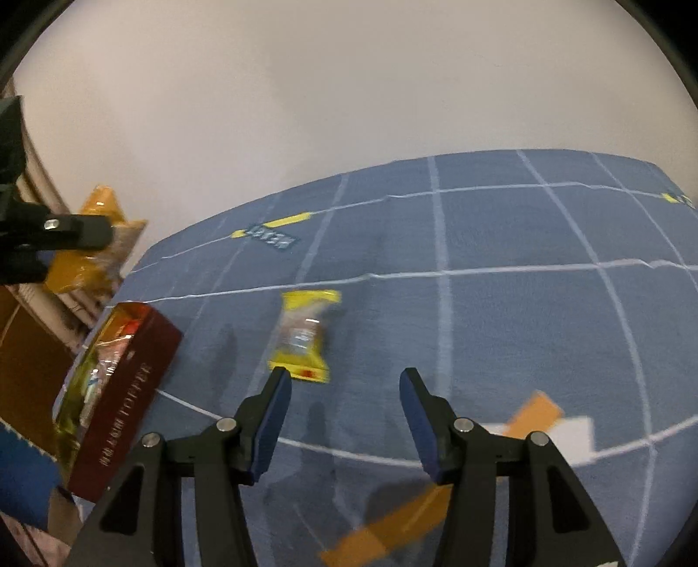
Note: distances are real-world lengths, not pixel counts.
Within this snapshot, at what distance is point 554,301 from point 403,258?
11.9 centimetres

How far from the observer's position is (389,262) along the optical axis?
0.21m

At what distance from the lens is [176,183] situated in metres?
0.46

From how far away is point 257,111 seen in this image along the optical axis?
1.059ft

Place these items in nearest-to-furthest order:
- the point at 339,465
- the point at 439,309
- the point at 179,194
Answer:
the point at 339,465
the point at 439,309
the point at 179,194

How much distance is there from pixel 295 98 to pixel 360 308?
1.071 ft

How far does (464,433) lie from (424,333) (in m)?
0.09

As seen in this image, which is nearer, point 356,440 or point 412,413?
point 412,413

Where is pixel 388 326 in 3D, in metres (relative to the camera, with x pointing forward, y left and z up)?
(0.169, -0.029, -0.016)

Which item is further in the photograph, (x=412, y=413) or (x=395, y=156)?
(x=395, y=156)

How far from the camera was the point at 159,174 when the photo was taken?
44.7 centimetres

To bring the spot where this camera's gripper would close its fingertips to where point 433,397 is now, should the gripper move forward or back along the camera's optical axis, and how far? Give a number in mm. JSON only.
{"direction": "back", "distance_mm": 40}

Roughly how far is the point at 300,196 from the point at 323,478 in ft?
1.21

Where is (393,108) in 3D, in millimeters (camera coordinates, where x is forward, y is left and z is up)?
(285, -65, 258)

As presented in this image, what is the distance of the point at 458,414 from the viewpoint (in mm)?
117

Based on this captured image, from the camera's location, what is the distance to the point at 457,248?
0.19 m

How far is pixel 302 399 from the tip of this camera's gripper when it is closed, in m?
0.04

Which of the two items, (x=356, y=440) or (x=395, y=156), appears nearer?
(x=356, y=440)

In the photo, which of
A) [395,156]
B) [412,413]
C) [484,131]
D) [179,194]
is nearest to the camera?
[412,413]

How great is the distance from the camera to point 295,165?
15.37 inches

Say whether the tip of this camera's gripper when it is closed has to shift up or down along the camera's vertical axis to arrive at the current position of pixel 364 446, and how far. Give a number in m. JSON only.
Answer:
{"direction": "down", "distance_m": 0.038}

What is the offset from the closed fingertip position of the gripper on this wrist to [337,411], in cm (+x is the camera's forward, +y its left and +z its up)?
(1.4, 0.5, -2.5)

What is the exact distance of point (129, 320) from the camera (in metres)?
0.32

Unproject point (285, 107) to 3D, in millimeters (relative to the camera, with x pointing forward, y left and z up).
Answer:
(313, 86, 287)

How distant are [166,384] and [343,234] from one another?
0.23 m

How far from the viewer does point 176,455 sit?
0.06 m

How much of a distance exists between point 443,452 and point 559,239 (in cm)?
19.3
